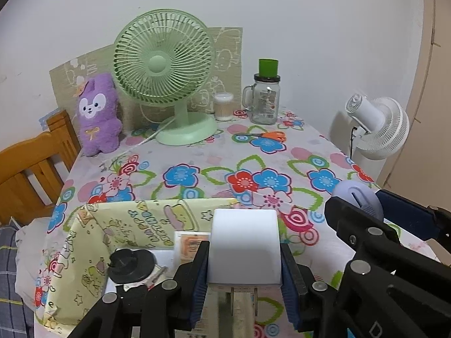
(1) If a printer prints this photo starting from its bottom edge, which of the white rectangular block @ (245, 246) or the green cap @ (268, 68) gets printed first?
Solution: the white rectangular block
(2) If the white fan @ (379, 125) were in the middle of the frame, which direction, left or right, would the camera turn to put the purple plush toy @ (98, 115) there instead?
Solution: left
(3) Listing them left to right as the camera sees them, which should I name first, the green cap @ (268, 68) or the black round lid @ (131, 266)?
Solution: the black round lid
(4) Say someone nudges the purple plush toy @ (98, 115) straight toward the middle of the picture. Would it slide left or right?
Solution: right
(5) A person stands opposite the camera, facing it. Is 'reach left from the green fan @ (165, 72)' the right advice for getting the green cap @ (268, 68)?
Solution: yes
(6) If the white fan @ (379, 125) and the green fan @ (165, 72) were swept rightward together in the camera's view, which of the white fan @ (379, 125) or the green fan @ (165, 72) would be at the back, liable to be bumped from behind?
Solution: the green fan
